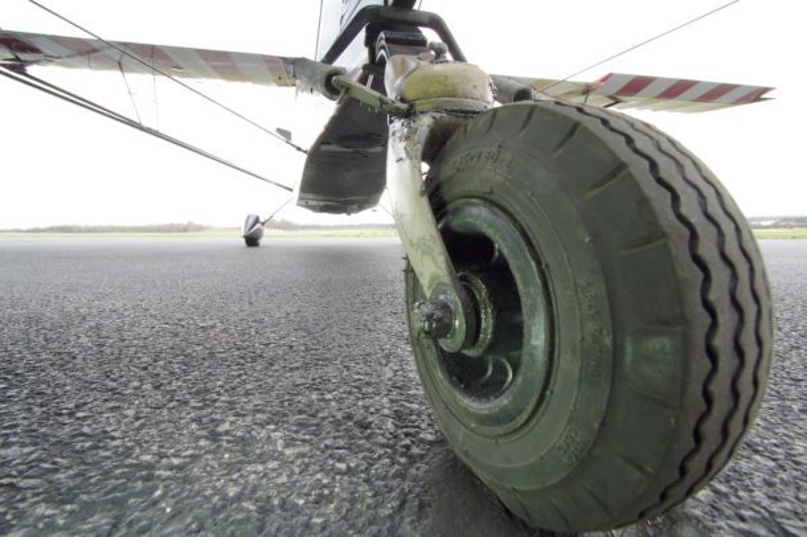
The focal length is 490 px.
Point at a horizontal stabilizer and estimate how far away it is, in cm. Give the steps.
Location: (647, 91)
Opposite edges: (494, 78), (766, 99)
Size in the image = sqrt((766 - 494)^2 + (99 - 78)^2) = 273 px
Real size ≈ 80.5 cm
Depth = focal length * real size / size in the image = 490 * 80.5 / 273 = 144.5 cm
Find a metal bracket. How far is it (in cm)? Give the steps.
Location: (369, 97)
Opposite edges: (332, 78), (408, 114)
Size in the image = sqrt((408 - 332)^2 + (114 - 78)^2) = 84 px
Real size ≈ 5.9 cm
Depth = focal length * real size / size in the image = 490 * 5.9 / 84 = 34.4 cm
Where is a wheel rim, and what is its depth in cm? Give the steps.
Location: (502, 314)
Opposite edges: (488, 203), (499, 435)
Size in the image = sqrt((499 - 488)^2 + (435 - 203)^2) = 232 px
Real size ≈ 13.2 cm
Depth = focal length * real size / size in the image = 490 * 13.2 / 232 = 27.9 cm
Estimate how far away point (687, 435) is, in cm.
20.6
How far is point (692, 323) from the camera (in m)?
0.20
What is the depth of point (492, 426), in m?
0.26
